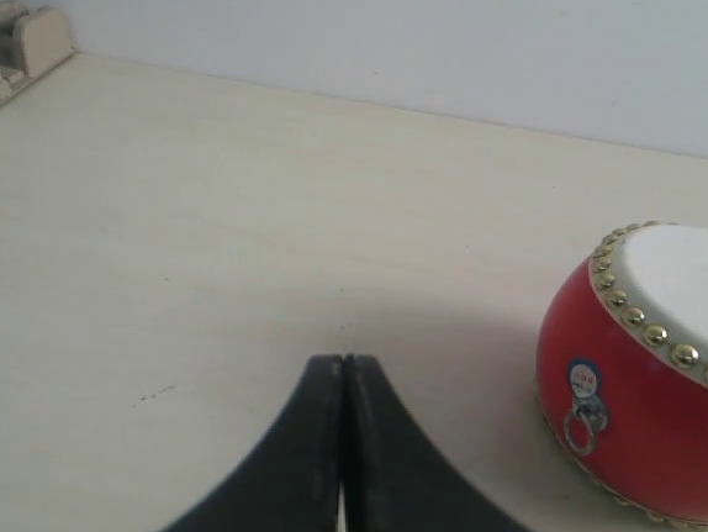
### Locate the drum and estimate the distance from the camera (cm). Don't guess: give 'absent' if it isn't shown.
(648, 395), 26.4 cm

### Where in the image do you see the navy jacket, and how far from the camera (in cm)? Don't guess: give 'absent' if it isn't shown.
absent

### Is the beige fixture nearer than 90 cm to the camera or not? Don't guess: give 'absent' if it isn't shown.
yes

